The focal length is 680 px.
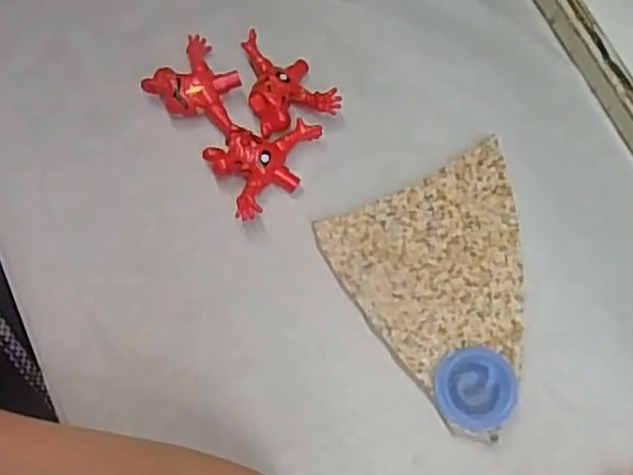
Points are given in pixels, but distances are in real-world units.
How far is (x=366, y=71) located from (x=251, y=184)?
75 millimetres

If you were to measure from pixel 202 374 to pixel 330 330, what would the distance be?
5.0cm

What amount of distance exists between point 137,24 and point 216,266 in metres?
0.115

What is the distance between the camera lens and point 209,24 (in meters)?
0.298

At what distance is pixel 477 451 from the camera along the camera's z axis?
24.9 cm

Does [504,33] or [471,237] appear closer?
[471,237]

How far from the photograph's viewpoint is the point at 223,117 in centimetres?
27.9

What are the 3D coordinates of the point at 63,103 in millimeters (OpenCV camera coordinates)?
(-104, -55, 281)

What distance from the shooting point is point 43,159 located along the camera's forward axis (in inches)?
10.66

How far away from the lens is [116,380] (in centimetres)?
24.6

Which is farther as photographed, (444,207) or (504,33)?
(504,33)

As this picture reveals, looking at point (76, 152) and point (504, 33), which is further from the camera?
point (504, 33)

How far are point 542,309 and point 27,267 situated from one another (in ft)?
0.649

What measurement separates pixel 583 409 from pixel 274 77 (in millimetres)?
177

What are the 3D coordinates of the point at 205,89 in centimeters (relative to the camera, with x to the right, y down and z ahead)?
(-4.5, -6.0, 27.4)

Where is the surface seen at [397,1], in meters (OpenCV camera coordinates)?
(0.037, -0.106, 0.307)

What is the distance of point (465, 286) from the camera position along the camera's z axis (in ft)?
0.864

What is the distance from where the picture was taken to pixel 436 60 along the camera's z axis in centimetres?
30.0

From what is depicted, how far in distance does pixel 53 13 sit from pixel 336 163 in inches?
5.44

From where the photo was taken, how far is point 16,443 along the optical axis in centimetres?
20.0

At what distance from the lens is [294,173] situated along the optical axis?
0.902ft
